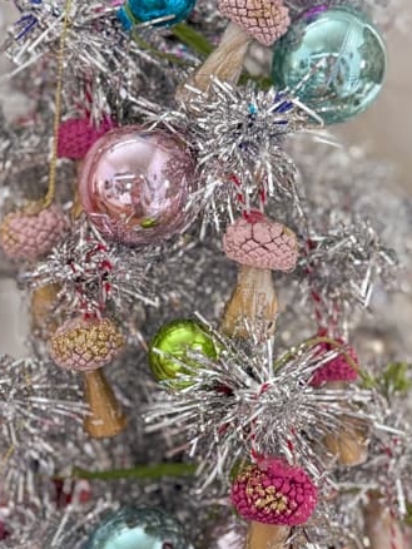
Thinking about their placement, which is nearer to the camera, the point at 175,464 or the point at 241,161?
the point at 241,161

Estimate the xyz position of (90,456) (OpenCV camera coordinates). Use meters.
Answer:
(-0.08, 0.13, 0.61)

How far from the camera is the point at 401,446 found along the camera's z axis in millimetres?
554

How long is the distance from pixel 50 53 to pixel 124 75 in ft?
0.17

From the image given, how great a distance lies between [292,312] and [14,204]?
22 centimetres

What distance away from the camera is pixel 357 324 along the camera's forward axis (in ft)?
2.28

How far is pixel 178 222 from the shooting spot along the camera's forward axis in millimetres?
486

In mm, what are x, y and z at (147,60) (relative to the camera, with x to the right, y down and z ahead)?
(-38, -137, 554)

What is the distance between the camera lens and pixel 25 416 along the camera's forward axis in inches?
21.1

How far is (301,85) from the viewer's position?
49 cm

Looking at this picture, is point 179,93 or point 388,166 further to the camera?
point 388,166

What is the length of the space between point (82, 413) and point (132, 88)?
207 millimetres

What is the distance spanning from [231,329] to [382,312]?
11.3 inches

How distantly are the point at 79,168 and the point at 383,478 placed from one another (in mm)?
291

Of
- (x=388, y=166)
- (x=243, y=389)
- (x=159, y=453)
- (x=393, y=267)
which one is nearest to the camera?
(x=243, y=389)

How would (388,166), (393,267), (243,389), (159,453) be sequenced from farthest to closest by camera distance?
(388,166) → (159,453) → (393,267) → (243,389)

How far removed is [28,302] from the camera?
589 millimetres

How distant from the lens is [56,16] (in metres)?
0.49

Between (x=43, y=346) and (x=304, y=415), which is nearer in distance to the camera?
(x=304, y=415)

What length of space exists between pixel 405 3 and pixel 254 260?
71 cm

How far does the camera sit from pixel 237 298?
1.61 ft

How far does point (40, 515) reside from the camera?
57 cm

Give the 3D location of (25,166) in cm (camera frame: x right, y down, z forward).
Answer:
(-13, -8, 60)
